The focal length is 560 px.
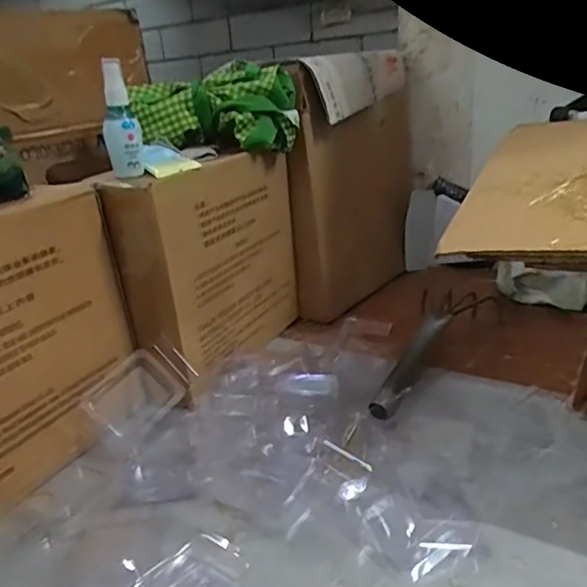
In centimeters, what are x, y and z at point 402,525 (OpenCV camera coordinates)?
(8.9, 19.0, 46.3)

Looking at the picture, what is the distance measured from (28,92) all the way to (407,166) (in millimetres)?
613

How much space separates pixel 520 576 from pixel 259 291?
0.471m

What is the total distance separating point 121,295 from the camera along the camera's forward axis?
0.633 metres

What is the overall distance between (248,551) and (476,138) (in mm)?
816

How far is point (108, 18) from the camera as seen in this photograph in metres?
0.800

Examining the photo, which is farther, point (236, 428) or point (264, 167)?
point (264, 167)

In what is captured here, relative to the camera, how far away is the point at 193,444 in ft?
1.971

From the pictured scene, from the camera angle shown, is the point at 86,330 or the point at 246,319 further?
the point at 246,319

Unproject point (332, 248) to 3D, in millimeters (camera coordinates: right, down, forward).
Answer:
(59, -68, 859)

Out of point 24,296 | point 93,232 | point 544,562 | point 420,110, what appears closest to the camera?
point 544,562

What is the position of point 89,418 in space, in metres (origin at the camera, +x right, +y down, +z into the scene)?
(-0.224, 0.137, 0.620)

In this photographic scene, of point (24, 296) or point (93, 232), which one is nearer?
point (24, 296)

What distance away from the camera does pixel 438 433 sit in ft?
1.927

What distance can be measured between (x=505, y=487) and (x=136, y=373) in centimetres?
41.6

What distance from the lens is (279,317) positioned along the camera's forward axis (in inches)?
32.57

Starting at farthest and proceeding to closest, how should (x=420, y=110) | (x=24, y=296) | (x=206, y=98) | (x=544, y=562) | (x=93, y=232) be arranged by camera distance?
(x=420, y=110) > (x=206, y=98) > (x=93, y=232) > (x=24, y=296) > (x=544, y=562)

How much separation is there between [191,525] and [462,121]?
2.722 ft

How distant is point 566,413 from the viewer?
1.968 feet

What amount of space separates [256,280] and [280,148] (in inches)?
7.02

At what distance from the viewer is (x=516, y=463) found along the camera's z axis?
53.9cm

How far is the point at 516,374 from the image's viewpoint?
0.711 m

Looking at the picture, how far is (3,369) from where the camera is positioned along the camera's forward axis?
20.78 inches
